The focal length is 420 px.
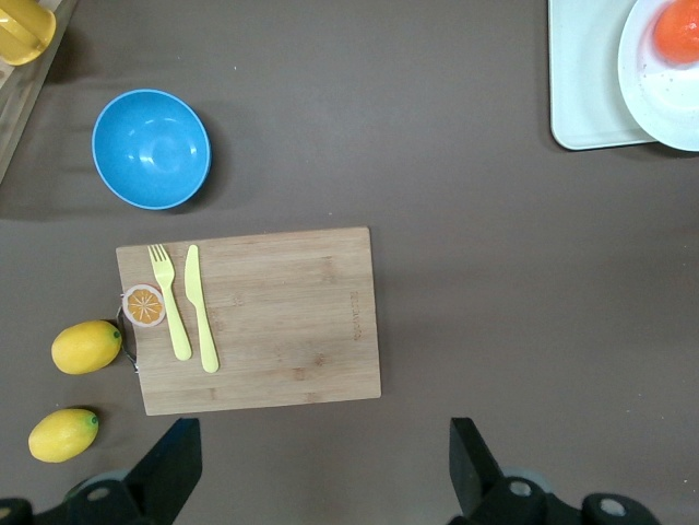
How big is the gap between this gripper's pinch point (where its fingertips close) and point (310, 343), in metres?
0.414

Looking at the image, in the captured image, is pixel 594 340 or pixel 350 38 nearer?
pixel 350 38

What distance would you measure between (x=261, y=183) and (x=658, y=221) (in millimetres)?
533

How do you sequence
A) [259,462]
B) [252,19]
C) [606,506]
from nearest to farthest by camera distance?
[606,506] < [252,19] < [259,462]

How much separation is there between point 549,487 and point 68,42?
35.14 inches

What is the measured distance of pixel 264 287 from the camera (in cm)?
55.8

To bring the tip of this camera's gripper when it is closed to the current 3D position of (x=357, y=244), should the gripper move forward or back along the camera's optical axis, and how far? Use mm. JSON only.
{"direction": "forward", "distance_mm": 387}

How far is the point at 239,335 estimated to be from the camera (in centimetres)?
57.0

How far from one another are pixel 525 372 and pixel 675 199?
0.306m

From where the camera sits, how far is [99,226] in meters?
0.553

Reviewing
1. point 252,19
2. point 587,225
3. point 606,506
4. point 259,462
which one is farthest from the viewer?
point 259,462

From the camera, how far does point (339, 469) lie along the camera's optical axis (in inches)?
24.40

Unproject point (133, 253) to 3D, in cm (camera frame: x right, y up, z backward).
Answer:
(-28.5, 1.8, -54.7)

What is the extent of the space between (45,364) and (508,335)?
2.121 ft

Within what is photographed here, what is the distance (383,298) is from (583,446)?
1.233 ft

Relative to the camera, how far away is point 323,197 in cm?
55.3

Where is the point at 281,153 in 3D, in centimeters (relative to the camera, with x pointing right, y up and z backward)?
(-9.2, 14.5, -54.2)

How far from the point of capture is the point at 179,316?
1.838ft

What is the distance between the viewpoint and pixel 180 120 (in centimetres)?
51.3

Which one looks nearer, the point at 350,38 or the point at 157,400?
the point at 350,38

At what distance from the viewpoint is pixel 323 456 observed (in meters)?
0.615

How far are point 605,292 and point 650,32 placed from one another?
33.4cm

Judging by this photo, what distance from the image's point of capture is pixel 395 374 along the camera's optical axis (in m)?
0.596

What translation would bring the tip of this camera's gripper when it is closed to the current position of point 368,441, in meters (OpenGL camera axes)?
(0.033, -0.190, -0.448)

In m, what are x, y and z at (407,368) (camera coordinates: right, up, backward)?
(0.077, -0.142, -0.595)

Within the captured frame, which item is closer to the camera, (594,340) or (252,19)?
(252,19)

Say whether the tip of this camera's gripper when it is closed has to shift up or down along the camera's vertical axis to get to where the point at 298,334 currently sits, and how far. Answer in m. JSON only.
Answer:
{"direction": "down", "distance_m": 0.028}
